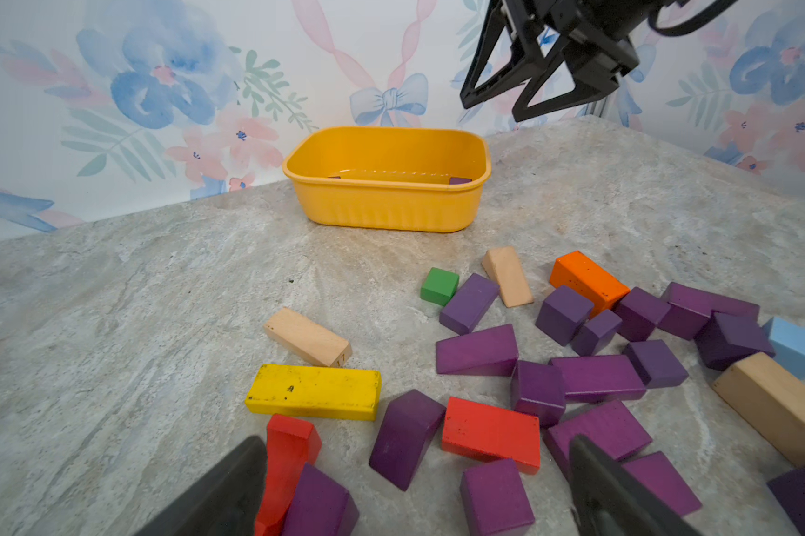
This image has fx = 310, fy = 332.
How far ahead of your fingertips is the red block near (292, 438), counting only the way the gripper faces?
6.1 centimetres along the approach axis.
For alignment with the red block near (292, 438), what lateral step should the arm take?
7.5 centimetres left, more or less.
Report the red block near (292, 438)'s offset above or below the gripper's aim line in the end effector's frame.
Go 7.9 centimetres down.
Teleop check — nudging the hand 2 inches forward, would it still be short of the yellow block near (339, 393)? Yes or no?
yes
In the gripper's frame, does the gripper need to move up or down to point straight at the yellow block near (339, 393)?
It's down in the gripper's frame.
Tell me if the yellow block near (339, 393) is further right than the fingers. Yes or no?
no
